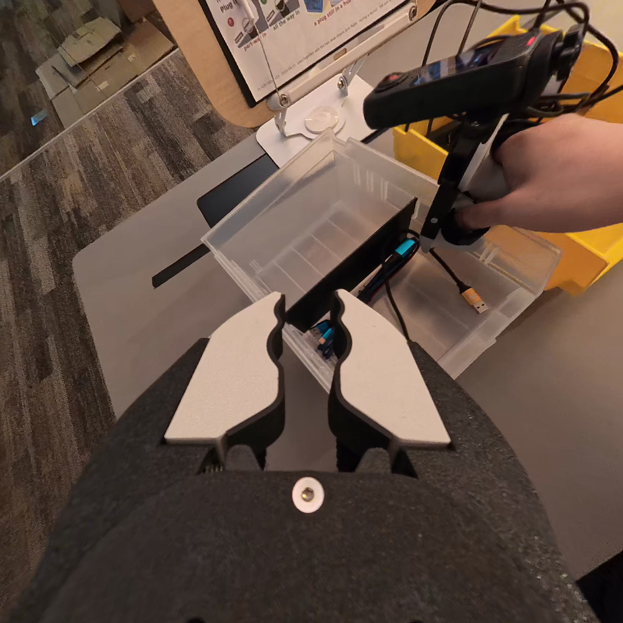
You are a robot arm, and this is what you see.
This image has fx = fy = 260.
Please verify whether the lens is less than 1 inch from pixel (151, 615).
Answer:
no
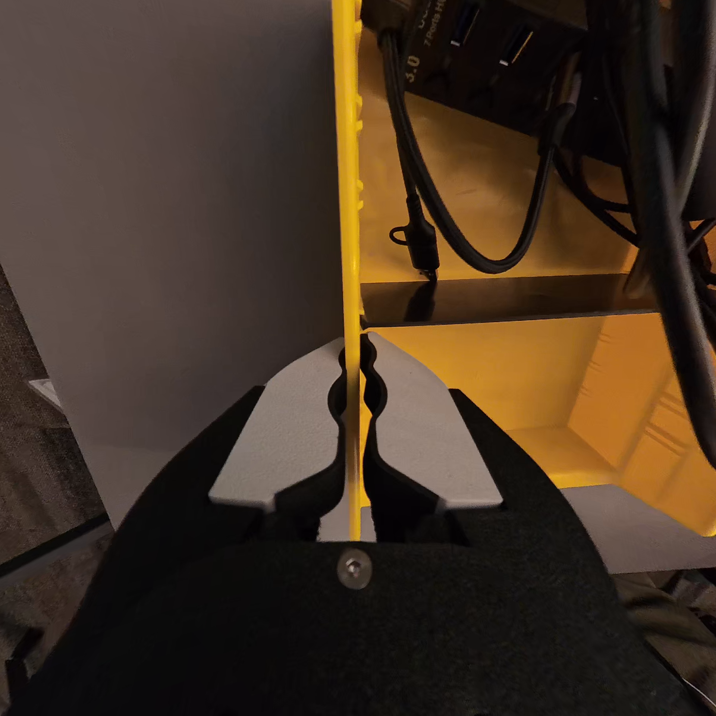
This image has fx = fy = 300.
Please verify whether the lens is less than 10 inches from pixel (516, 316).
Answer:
yes
